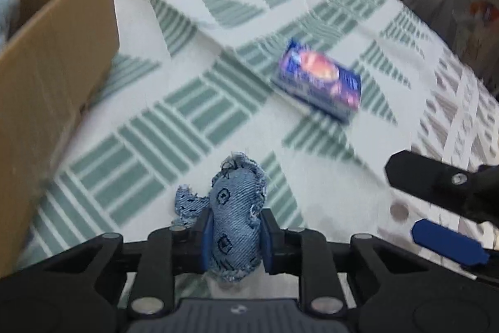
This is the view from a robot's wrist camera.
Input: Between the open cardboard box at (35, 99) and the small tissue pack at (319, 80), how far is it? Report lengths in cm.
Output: ~18.7 cm
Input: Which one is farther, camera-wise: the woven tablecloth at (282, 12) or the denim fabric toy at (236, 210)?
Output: the woven tablecloth
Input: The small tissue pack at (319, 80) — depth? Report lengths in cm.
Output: ~22.1 cm
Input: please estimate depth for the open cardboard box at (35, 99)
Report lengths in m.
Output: ~0.118 m
